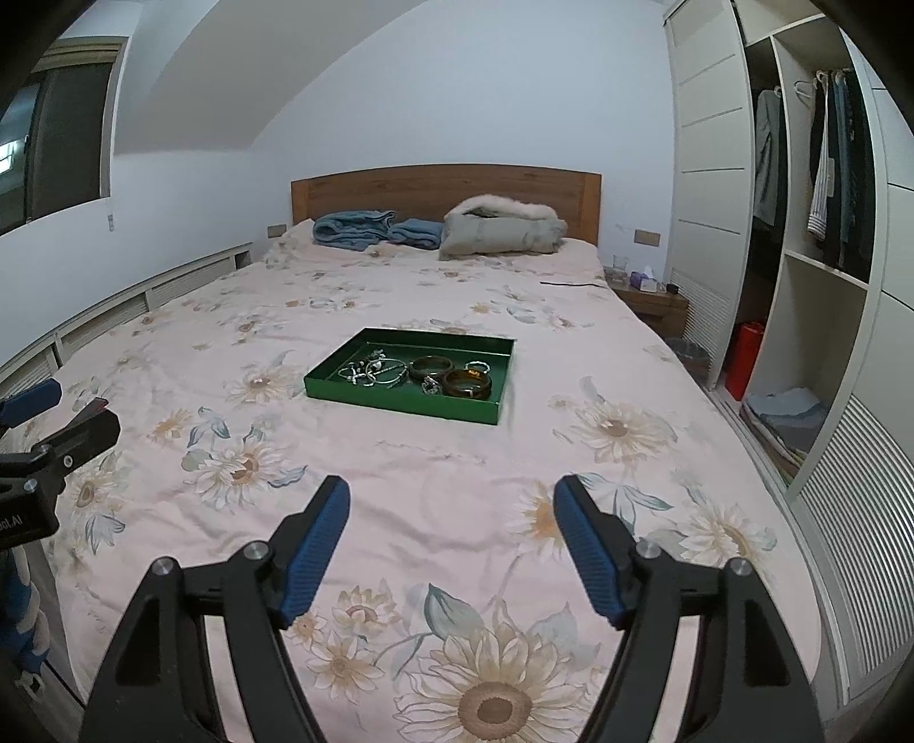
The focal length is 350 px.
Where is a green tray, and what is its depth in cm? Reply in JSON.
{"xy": [401, 344], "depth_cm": 67.1}
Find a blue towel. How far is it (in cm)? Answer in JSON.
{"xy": [353, 230], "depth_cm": 157.4}
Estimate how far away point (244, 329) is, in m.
0.78
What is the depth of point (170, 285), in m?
1.47
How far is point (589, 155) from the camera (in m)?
1.50
